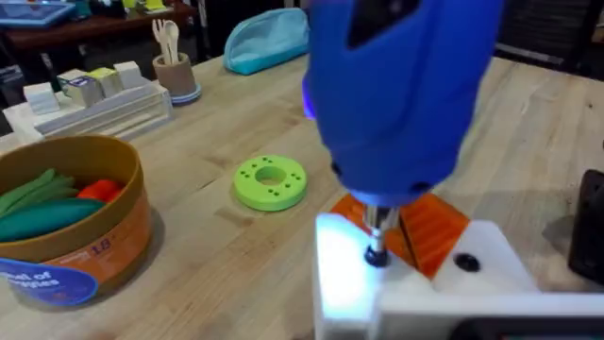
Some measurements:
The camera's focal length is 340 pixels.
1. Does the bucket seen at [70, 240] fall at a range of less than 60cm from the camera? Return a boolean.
True
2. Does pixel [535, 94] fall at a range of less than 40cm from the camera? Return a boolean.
False
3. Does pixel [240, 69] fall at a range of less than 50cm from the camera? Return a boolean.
False
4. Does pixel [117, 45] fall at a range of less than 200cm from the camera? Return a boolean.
False
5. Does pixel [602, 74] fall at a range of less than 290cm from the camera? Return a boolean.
True
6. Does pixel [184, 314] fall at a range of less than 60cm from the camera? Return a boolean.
True
